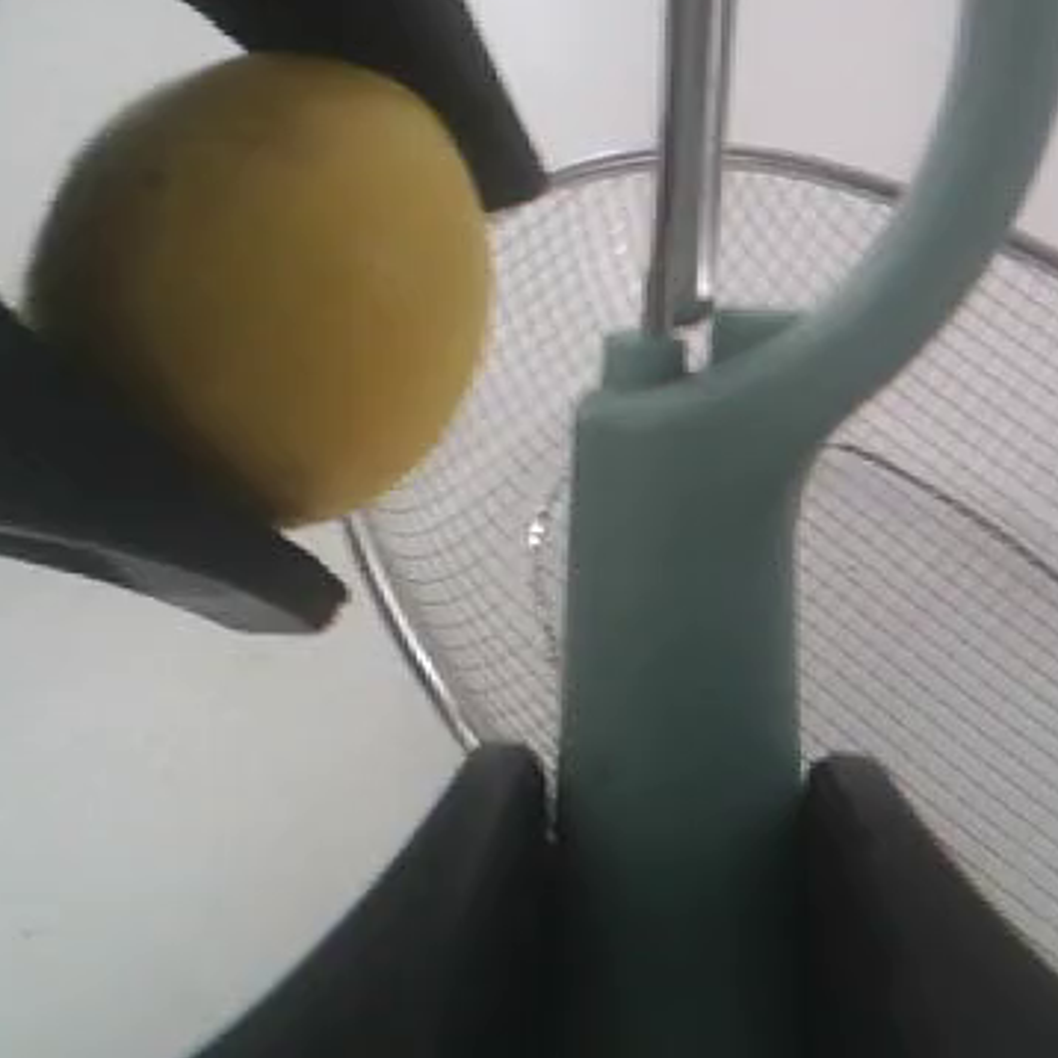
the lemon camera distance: 165 mm.
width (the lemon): 52 mm.
